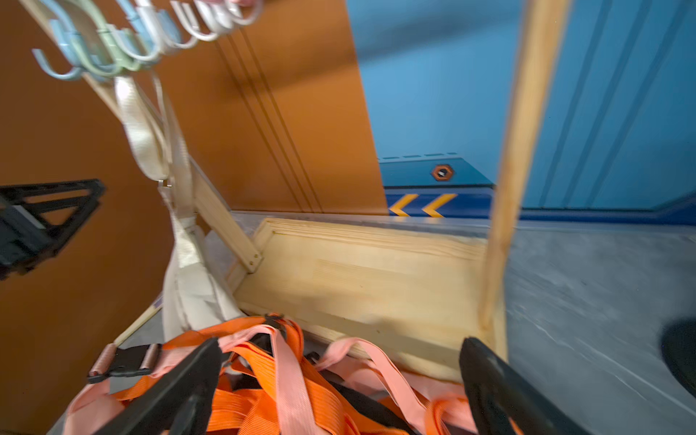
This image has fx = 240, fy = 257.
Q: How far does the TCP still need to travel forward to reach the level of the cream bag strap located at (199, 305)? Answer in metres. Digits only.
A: 0.222
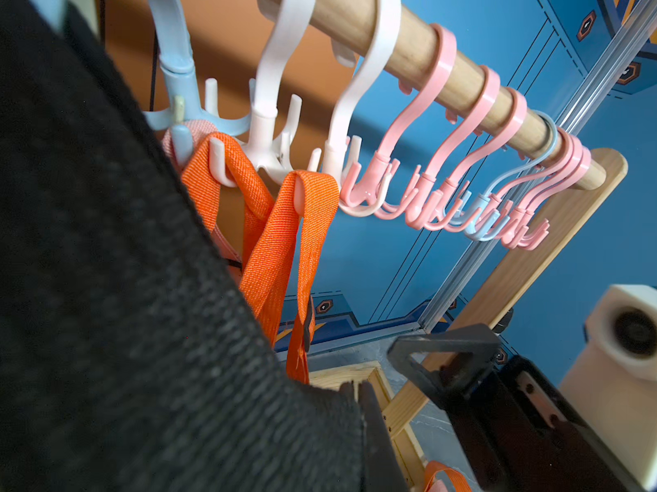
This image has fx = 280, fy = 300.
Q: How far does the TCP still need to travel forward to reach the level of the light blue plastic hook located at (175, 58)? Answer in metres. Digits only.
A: 0.098
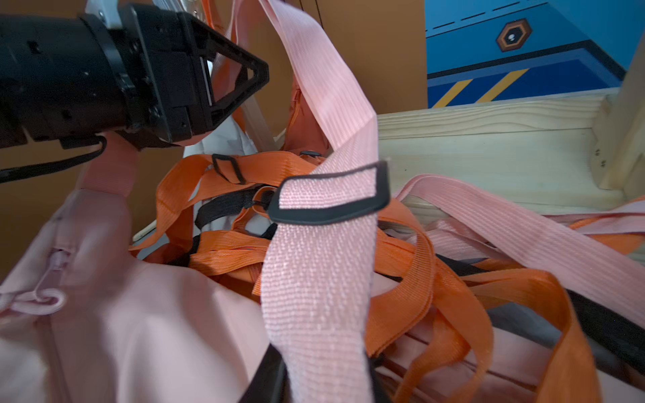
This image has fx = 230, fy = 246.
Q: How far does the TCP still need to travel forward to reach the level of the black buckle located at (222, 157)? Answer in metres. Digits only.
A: 0.199
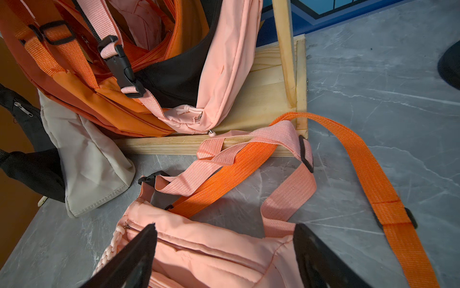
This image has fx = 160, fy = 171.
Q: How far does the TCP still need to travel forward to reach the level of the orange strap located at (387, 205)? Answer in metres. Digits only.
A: 0.071
